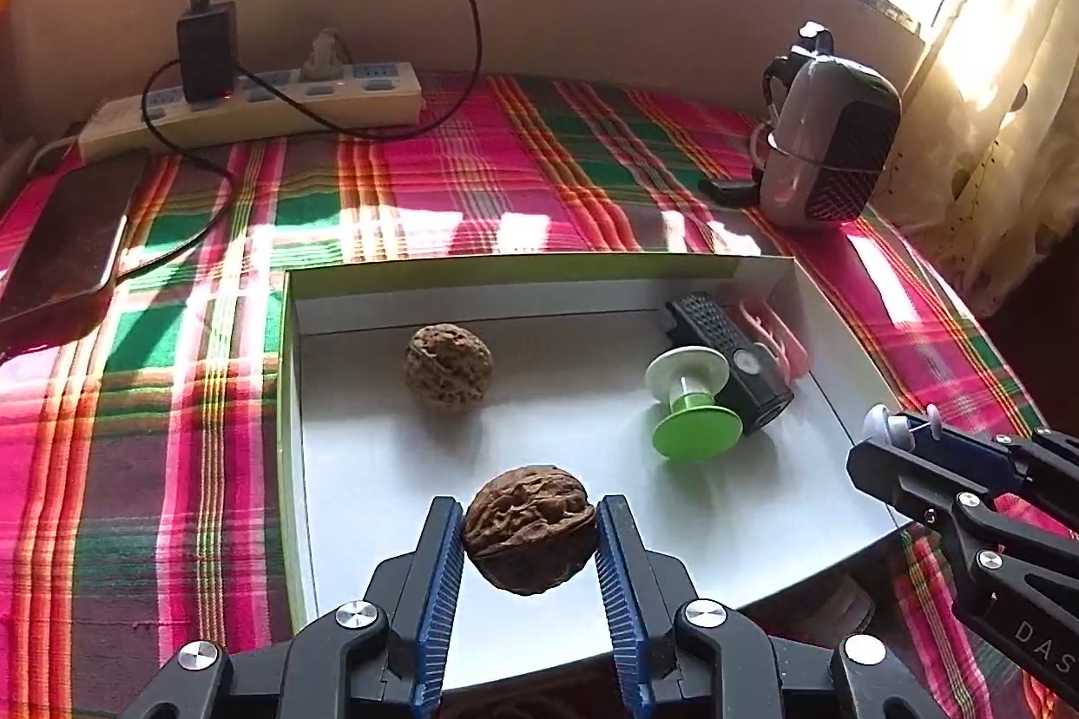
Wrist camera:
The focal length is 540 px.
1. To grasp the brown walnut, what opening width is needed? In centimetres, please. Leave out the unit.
2.9
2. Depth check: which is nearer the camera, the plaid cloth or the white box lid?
plaid cloth
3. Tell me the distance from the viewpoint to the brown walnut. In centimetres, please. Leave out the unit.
10.9
